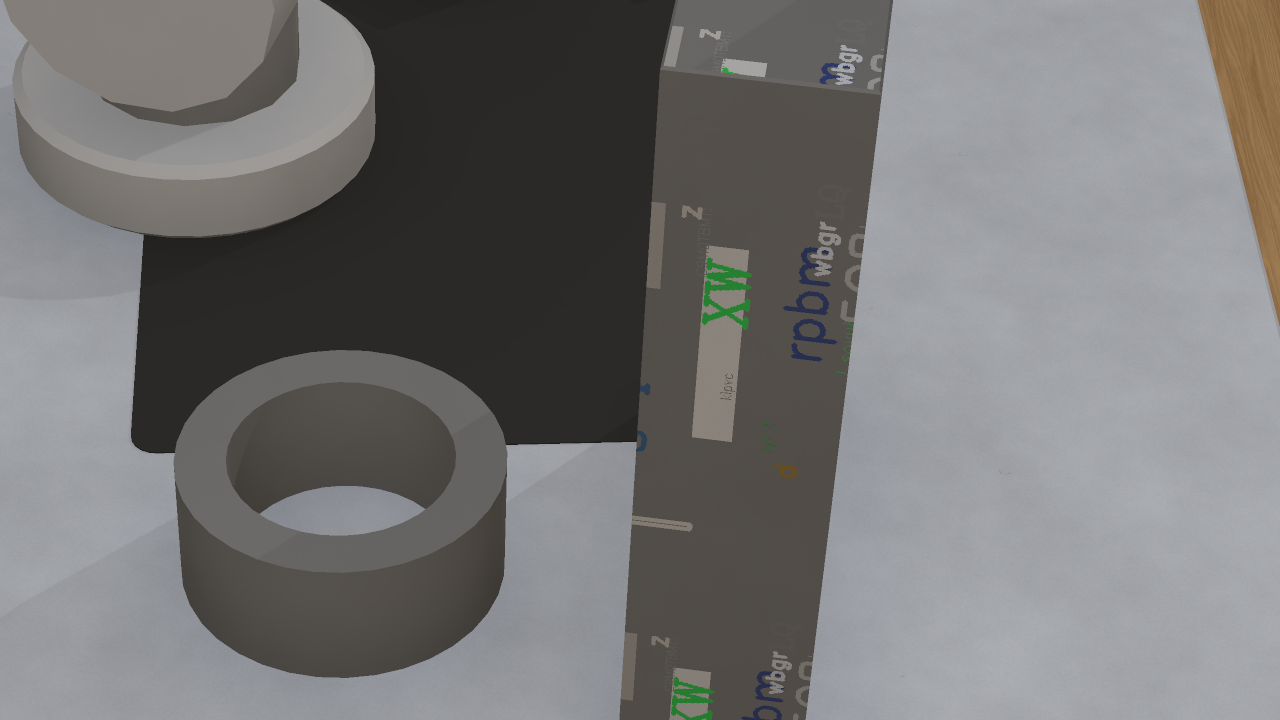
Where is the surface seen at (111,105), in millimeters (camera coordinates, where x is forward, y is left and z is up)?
(1141, 205, 99)

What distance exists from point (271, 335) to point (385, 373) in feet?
0.331

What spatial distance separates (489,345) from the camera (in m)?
1.096

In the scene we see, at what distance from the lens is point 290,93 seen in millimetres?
1153

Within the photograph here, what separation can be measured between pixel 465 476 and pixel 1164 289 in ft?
1.049

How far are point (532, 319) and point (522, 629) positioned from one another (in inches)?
6.42

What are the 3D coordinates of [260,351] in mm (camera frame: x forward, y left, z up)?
(1087, 140, 3)

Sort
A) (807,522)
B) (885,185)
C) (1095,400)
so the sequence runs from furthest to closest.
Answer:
(885,185)
(1095,400)
(807,522)

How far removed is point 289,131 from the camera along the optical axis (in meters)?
1.134

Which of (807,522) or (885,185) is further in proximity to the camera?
(885,185)

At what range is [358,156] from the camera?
3.815ft

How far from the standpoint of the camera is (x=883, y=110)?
1225 millimetres

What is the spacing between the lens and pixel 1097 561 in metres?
1.023

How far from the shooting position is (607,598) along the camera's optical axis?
0.997m

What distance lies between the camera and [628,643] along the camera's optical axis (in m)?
0.881

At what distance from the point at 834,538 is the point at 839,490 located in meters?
0.025

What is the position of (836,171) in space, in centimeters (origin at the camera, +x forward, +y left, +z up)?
(76.1, -5.1, 4.9)

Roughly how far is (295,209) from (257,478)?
16.5 centimetres

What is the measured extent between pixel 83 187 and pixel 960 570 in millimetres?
370

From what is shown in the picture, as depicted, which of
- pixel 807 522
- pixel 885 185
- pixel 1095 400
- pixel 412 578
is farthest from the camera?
pixel 885 185

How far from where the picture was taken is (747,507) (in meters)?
0.840

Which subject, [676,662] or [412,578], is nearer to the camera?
[676,662]

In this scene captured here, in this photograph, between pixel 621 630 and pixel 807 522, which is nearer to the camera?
pixel 807 522
